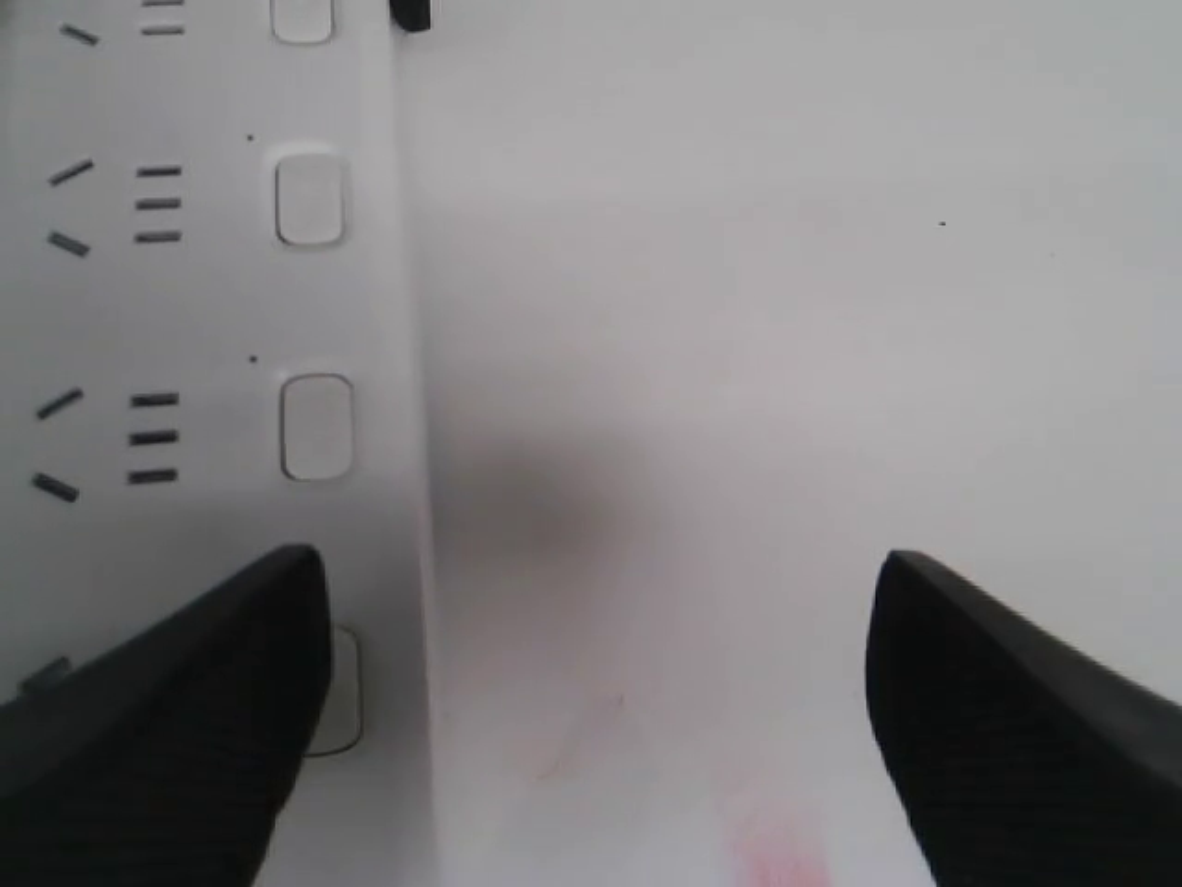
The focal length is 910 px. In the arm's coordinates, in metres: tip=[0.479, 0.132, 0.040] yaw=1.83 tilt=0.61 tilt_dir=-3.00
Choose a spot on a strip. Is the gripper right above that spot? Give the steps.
Strip: at (71, 396)
Where the gripper would land: (566, 650)
Offset right in the picture ≈ -0.083 m
Offset up in the picture ≈ 0.040 m
Picture right, in the arm's axes = (cos(yaw), sin(yaw)) = (cos(1.83), sin(1.83)) = (-0.256, 0.967)
Picture up, in the arm's axes = (-sin(yaw), cos(yaw)) = (-0.967, -0.256)
Move = offset right · picture right + offset up · picture up = -0.083 · (-0.256, 0.967) + 0.040 · (-0.967, -0.256) = (-0.017, -0.091) m
New position = tip + move = (0.479, 0.132) + (-0.017, -0.091) = (0.462, 0.041) m
Distance to move = √((-0.017)² + (-0.091)²) = 0.093 m
Lined up (within 0.02 m)? 0.093 ≥ 0.02, so no
